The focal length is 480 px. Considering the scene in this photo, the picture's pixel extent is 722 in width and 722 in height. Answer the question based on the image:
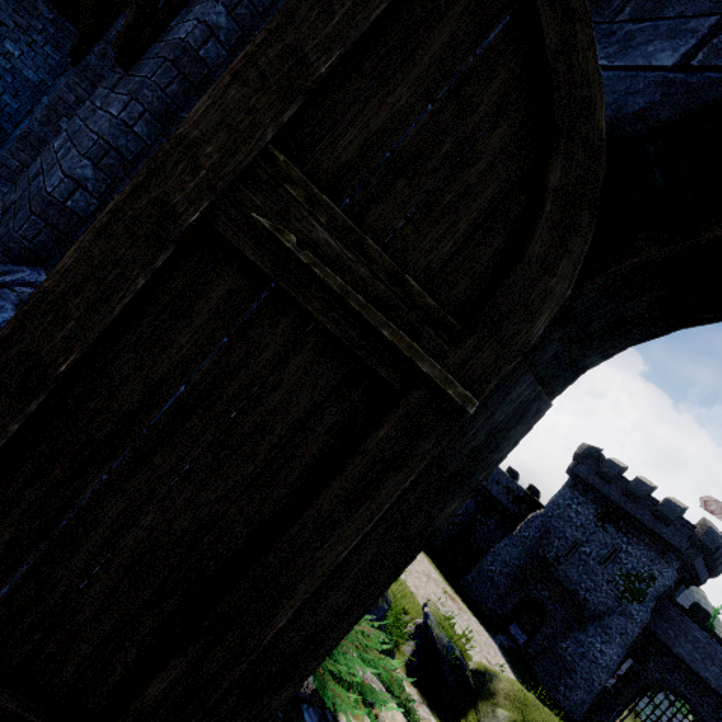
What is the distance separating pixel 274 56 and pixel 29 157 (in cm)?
973

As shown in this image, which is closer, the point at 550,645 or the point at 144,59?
the point at 144,59

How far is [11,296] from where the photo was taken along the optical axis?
295 cm

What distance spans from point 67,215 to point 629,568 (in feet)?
146

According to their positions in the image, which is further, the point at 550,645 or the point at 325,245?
the point at 550,645

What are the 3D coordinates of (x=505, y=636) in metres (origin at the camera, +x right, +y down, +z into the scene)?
(11.65, 22.26, 39.23)

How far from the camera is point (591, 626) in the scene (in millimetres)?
36967

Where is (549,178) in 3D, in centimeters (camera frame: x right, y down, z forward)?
(39, -38, 101)

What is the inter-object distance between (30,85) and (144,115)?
9.66 meters

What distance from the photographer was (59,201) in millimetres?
3521

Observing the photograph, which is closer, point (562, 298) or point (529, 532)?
point (562, 298)

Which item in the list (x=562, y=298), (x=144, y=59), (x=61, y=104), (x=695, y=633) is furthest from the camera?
(x=695, y=633)

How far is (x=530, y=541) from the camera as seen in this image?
42.2 metres

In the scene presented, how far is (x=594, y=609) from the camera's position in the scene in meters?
37.7

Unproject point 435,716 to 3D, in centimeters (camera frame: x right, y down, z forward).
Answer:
(212, 1009, 1373)

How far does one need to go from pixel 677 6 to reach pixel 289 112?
1.21m

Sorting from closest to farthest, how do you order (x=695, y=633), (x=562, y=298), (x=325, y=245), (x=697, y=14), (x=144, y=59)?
(x=325, y=245) < (x=562, y=298) < (x=697, y=14) < (x=144, y=59) < (x=695, y=633)

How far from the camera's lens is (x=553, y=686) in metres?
35.9

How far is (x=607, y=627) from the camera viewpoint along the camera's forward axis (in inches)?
1435

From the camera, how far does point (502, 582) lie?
136ft

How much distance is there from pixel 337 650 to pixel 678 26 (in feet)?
10.6

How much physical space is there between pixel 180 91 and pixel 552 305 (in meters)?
3.64

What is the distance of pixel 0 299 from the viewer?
2857 millimetres
